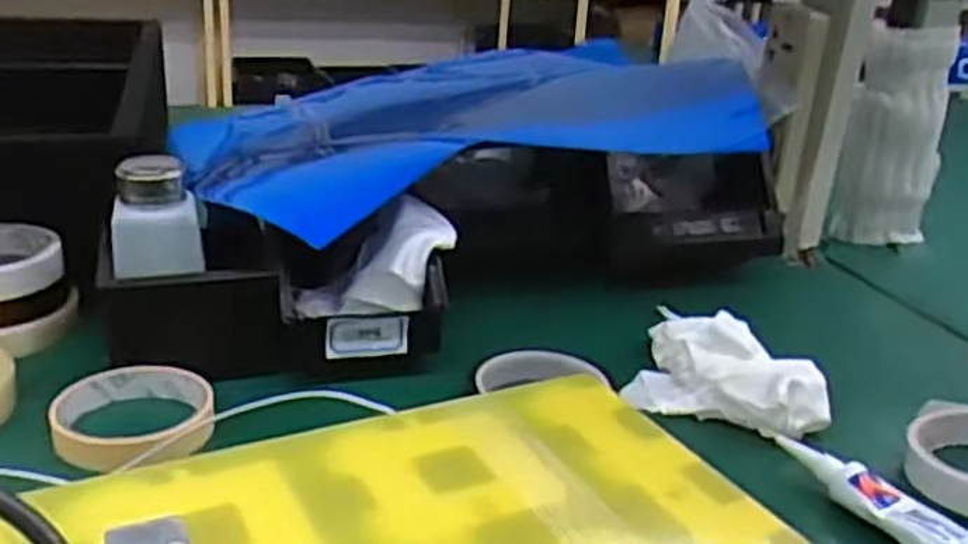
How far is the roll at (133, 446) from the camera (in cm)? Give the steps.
Edge pixels: (49, 430), (214, 398)
Actual size ≈ 9.5 cm
Apparent size = √((214 - 49)² + (430 - 398)²) = 168 px
Focal length ≈ 930 px
Depth = focal length · actual size / apparent size = 930 · 9.5 / 168 = 52.6 cm
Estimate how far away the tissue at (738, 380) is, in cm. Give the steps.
Edge pixels: (628, 383), (830, 425)
Actual size ≈ 12.7 cm
Apparent size = √((830 - 628)² + (425 - 383)²) = 206 px
Depth = focal length · actual size / apparent size = 930 · 12.7 / 206 = 57.3 cm
